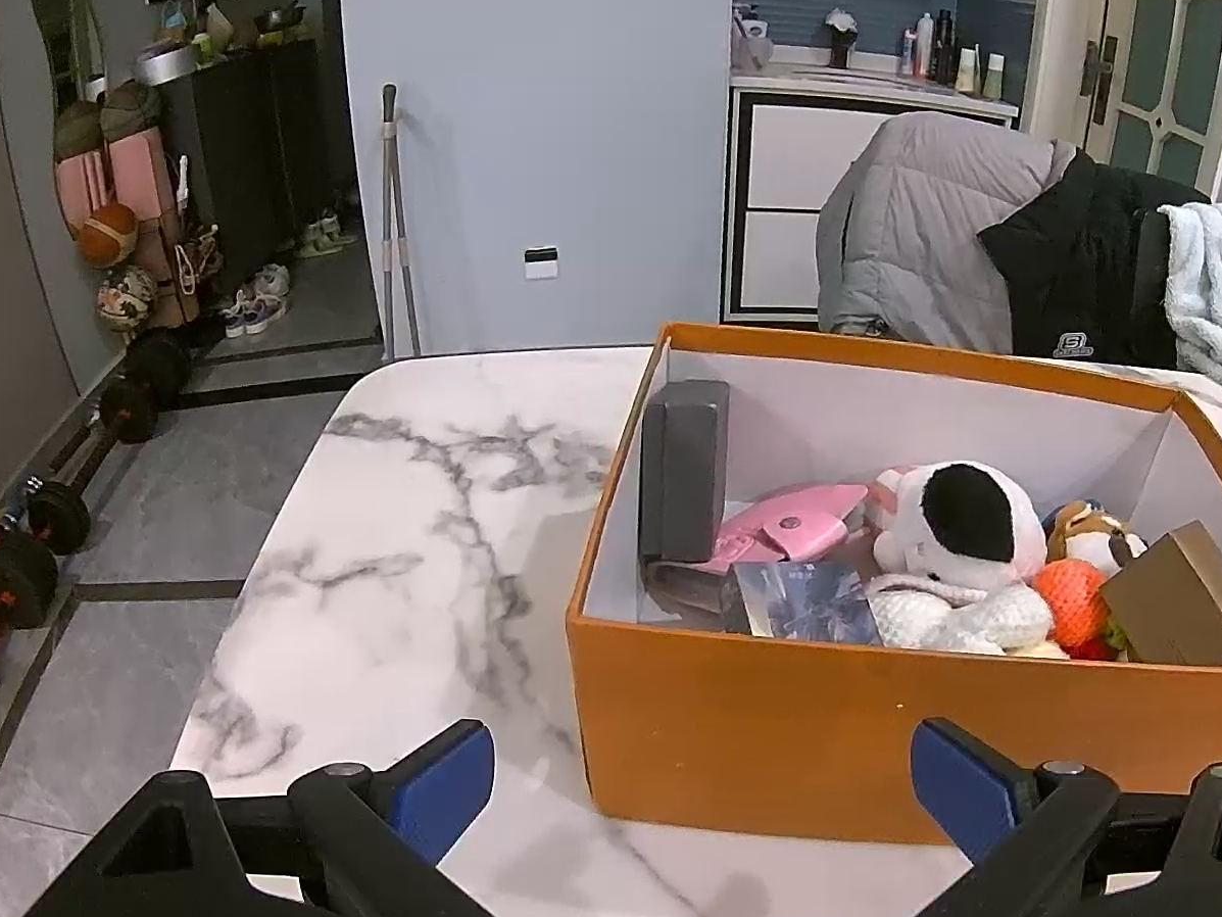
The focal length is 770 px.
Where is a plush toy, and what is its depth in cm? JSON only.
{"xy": [964, 525], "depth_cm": 31.8}
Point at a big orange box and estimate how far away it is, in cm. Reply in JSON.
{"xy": [732, 732], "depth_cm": 24.6}
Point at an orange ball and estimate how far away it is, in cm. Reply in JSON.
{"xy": [1066, 585], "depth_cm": 29.9}
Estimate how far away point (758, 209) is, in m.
1.834
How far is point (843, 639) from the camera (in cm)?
29.5
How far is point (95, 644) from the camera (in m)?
1.214
